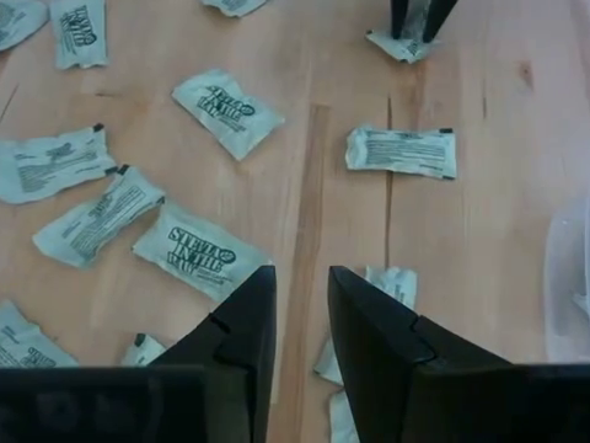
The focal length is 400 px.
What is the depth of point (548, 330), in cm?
18.2
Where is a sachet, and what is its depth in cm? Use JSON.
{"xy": [198, 251], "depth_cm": 18.5}
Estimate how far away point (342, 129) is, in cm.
22.0
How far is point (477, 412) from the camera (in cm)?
4.6
